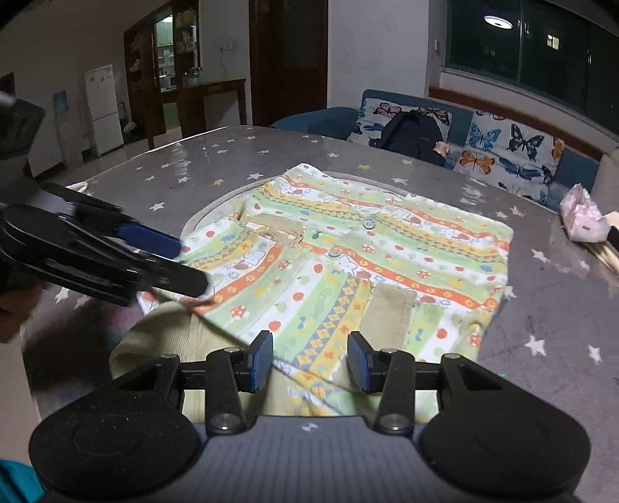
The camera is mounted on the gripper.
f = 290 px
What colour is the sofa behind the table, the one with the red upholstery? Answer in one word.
Blue

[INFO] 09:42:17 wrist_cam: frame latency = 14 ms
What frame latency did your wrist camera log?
The logged frame latency was 14 ms.

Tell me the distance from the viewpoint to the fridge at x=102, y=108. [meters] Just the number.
2.982

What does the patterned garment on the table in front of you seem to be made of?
Soft woven fabric

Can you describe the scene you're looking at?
I'm looking at a dark table decorated with white stars, with a colourful patterned garment spread out on it. Black gripper parts are in the foreground and at the left. Behind the table are a blue sofa with patterned cushions, a white fridge and some dark wooden furniture.

